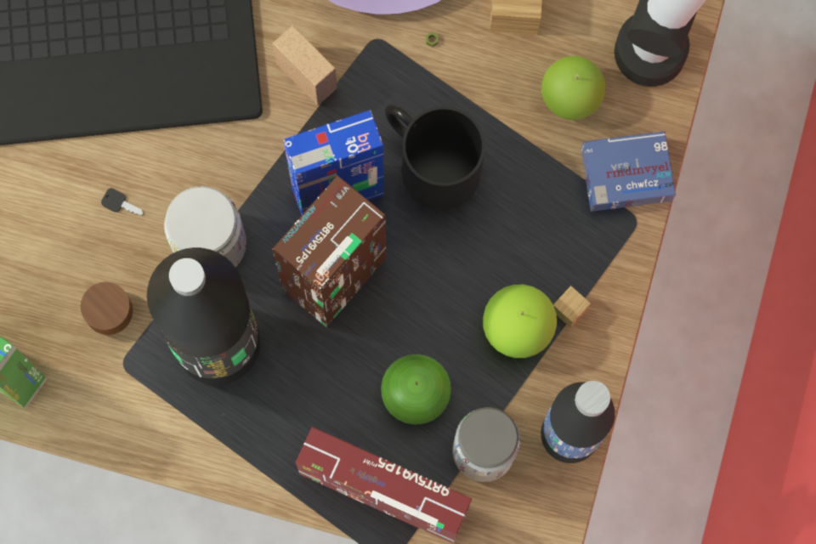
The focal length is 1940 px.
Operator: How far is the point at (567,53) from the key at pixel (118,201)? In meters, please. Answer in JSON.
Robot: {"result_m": 0.50}
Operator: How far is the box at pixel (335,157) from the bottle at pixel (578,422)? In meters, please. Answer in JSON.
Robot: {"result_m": 0.34}
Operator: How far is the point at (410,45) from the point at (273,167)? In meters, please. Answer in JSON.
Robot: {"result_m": 0.20}
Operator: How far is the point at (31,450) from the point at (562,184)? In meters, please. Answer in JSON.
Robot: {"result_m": 1.01}
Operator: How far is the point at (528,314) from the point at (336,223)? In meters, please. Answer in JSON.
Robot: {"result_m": 0.23}
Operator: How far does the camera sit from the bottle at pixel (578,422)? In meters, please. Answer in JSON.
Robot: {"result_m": 1.80}
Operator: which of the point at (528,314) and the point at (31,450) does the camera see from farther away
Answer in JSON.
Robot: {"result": "point at (31,450)"}
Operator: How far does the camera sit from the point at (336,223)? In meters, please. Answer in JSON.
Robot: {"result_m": 1.83}
